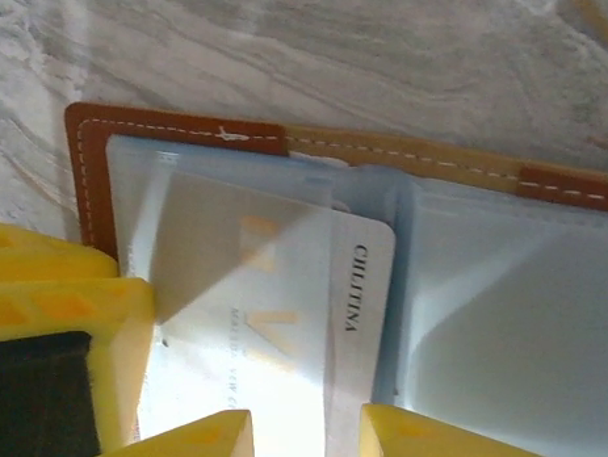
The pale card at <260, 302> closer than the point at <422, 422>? Nope
